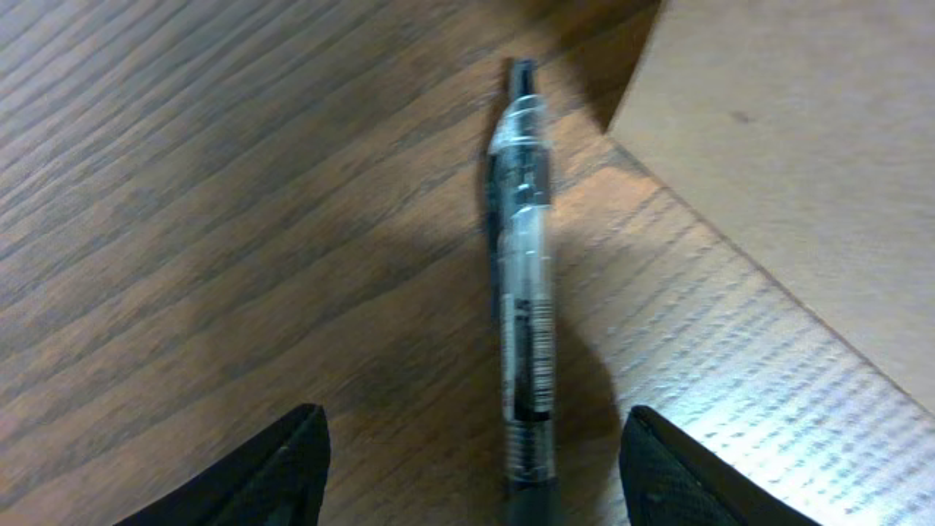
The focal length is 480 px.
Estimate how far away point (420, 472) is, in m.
0.105
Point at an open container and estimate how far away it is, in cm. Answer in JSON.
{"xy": [791, 161], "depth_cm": 6.7}
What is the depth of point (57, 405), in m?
0.116
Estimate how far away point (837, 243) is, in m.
0.074
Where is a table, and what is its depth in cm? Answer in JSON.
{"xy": [219, 219], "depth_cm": 11.6}
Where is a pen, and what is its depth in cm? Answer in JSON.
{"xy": [522, 292], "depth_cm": 9.9}
